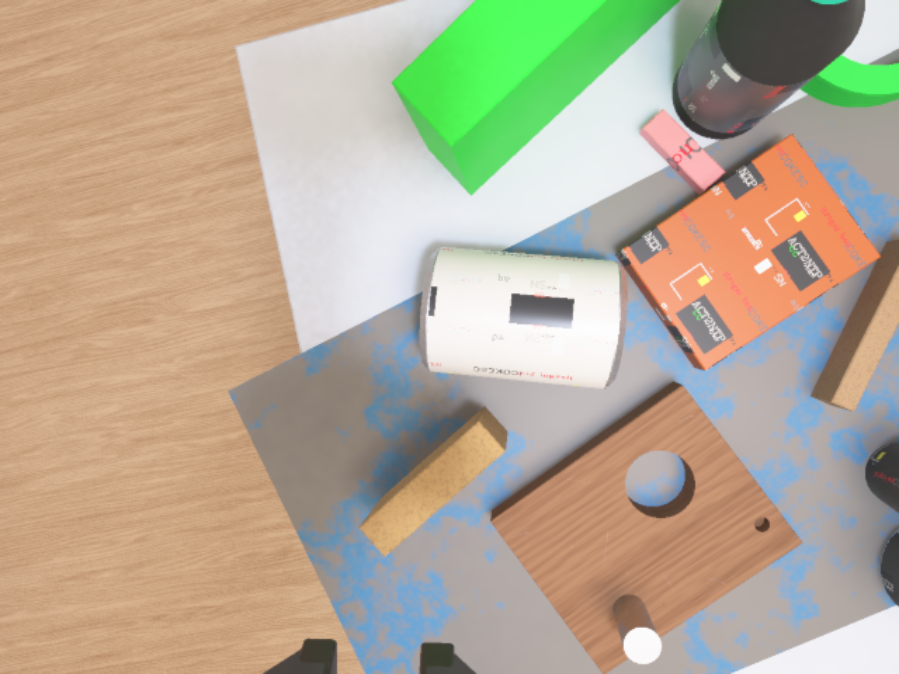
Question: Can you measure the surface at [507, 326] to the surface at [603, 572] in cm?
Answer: 16.8 cm

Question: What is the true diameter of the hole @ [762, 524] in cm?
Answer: 0.9 cm

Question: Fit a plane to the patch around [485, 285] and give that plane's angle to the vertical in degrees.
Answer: 66°

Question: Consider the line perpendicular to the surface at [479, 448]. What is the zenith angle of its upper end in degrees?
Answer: 0°

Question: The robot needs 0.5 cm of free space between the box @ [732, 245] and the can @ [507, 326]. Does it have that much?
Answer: yes

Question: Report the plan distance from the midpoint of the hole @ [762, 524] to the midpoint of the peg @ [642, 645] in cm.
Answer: 9.4 cm

